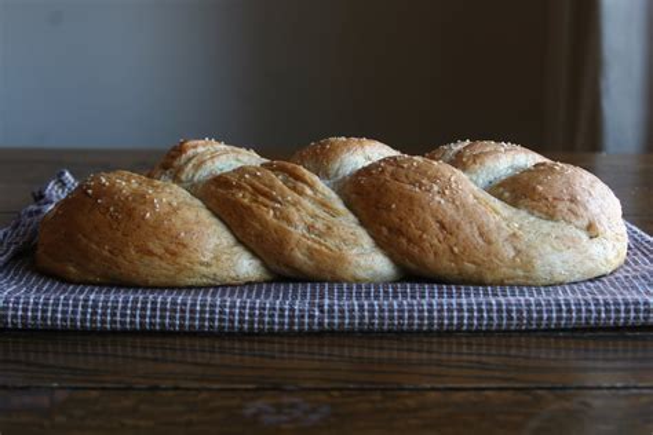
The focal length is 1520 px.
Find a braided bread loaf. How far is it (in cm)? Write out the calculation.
Location: (338, 216)
Endpoints: (40, 229), (619, 212)
Apparent size = √((619 - 40)² + (229 - 212)²) = 579 px
Physical size ≈ 32.5 cm
Depth = focal length · physical size / apparent size = 1520 · 32.5 / 579 = 85.3 cm
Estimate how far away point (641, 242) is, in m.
0.94
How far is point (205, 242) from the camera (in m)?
0.85
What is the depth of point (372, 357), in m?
0.75
